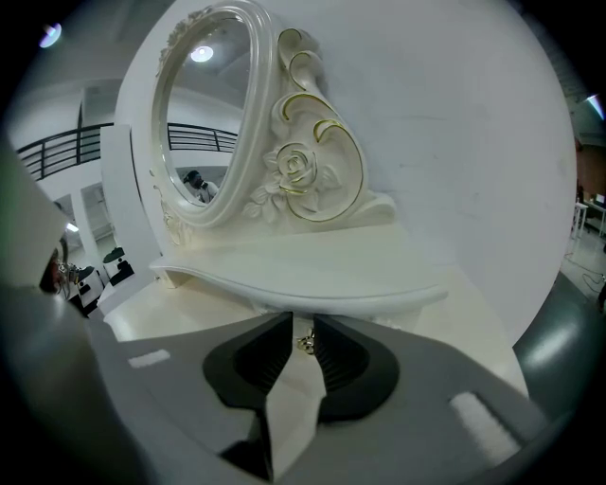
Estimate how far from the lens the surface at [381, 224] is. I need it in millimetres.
About 173 millimetres from the camera.

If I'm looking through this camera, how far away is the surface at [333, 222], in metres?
I'd say 0.193 metres.

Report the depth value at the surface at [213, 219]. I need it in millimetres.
Maybe 286 millimetres.

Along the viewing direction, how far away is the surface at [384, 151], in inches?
I'd say 5.4 inches.

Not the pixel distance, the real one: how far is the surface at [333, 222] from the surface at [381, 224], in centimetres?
About 6.3 centimetres apart.

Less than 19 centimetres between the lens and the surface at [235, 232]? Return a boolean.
false

